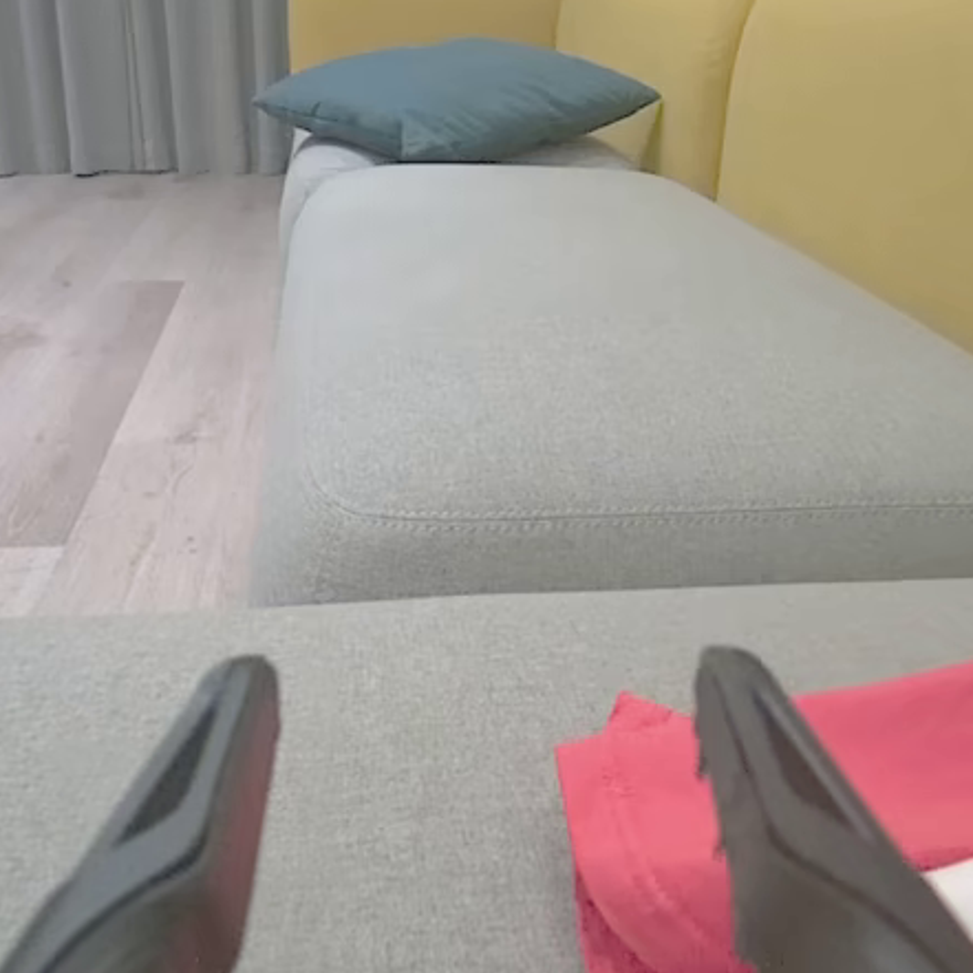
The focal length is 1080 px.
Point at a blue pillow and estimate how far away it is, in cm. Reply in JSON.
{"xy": [464, 100], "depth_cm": 157.9}
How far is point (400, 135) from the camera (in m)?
1.54
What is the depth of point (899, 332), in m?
0.87
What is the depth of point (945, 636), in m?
0.42
